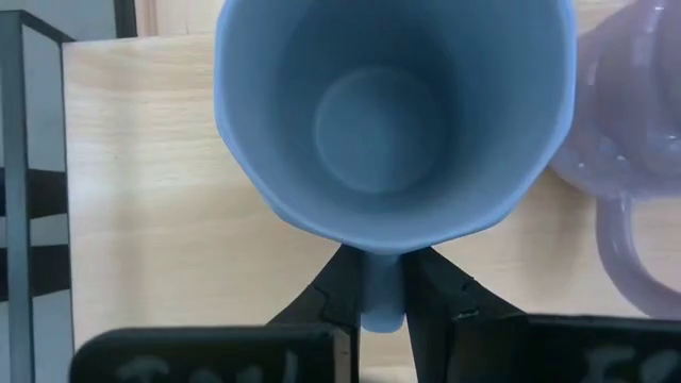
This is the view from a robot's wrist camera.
Query: Can you tell if the point at 530,279 is closer to the camera than the point at 322,294? (Y/N)
Result: N
Query: What is the depth value of the point at 128,290?
Result: 0.192 m
Query: How far is the point at 633,250 from the point at 394,238?
Result: 0.147 m
Query: From where this photo was taken, how far away is the point at 87,137?
Result: 0.193 m
Query: From the viewpoint of this shot, is the point at 394,238 under 0.2 m away? (Y/N)
Result: Y
